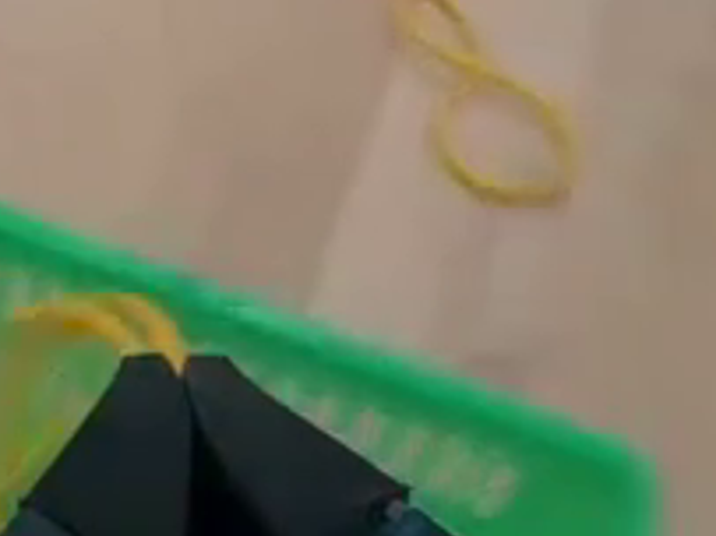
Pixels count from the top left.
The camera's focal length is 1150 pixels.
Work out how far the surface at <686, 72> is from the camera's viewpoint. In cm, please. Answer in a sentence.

The picture puts the surface at <686, 72> at a depth of 30.7cm.

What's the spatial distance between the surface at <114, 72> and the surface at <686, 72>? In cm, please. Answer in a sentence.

The distance of the surface at <114, 72> from the surface at <686, 72> is about 14.1cm.

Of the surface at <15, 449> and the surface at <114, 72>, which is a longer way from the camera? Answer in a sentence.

Between the surface at <15, 449> and the surface at <114, 72>, the one lying at greater depth is the surface at <114, 72>.

